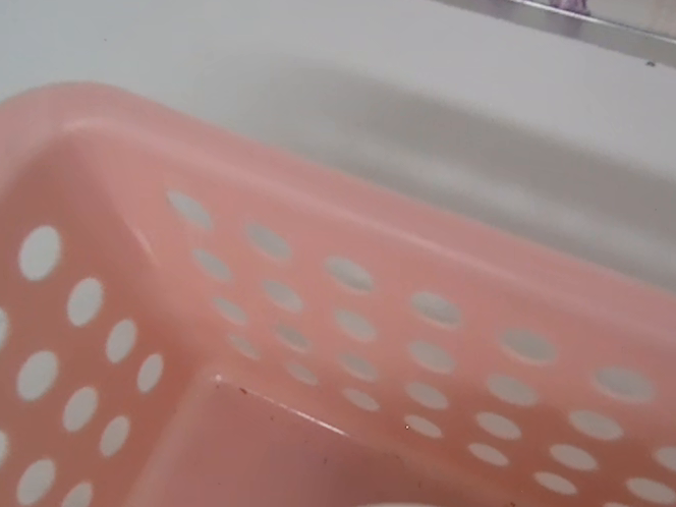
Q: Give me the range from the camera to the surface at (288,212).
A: Around 4.3 inches.
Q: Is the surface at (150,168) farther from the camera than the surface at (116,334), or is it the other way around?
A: The surface at (116,334).
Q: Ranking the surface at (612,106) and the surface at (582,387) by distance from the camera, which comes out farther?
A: The surface at (612,106).
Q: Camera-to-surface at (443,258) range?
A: Around 4.0 inches.
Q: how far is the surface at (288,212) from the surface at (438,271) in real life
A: Around 1.0 inches.
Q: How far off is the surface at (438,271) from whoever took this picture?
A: Around 4.1 inches.
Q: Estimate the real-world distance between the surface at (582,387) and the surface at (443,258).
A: Around 1.2 inches.
